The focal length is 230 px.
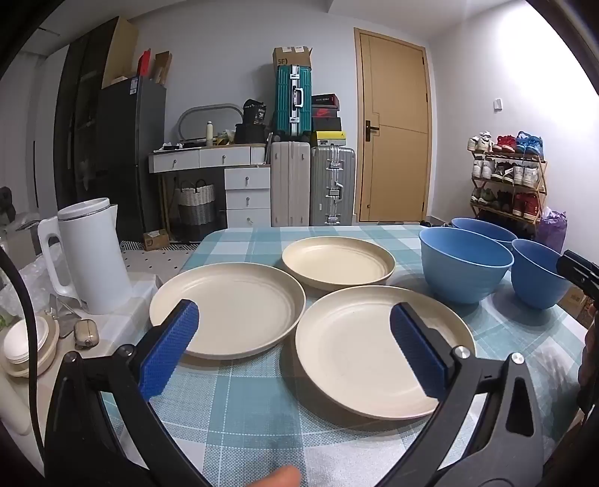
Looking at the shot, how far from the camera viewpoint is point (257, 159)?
1.955m

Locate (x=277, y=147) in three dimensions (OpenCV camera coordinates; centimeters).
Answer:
(-13.4, -75.2, 189.6)

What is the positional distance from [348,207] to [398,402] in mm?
2027

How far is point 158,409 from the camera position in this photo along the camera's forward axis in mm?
151

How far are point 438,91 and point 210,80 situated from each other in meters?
2.999

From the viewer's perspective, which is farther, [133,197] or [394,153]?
[394,153]

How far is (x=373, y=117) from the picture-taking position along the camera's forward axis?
95.17 inches

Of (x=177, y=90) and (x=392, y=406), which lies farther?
(x=177, y=90)

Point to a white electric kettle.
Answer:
(90, 255)

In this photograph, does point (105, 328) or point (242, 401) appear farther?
point (105, 328)

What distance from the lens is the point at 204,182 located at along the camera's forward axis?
228.9 cm

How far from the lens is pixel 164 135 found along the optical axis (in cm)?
218.8

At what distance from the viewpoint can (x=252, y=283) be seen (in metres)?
0.395

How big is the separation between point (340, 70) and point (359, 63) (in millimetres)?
314

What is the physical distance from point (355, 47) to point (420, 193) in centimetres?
214.5

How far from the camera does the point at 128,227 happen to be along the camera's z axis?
191.1cm

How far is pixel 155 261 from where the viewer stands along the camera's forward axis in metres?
1.633

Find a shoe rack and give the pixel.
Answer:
(509, 176)

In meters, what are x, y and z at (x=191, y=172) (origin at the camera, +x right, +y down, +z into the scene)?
(-1.139, -0.696, 2.325)

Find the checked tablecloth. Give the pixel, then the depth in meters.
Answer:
[243, 393], 0.192 meters
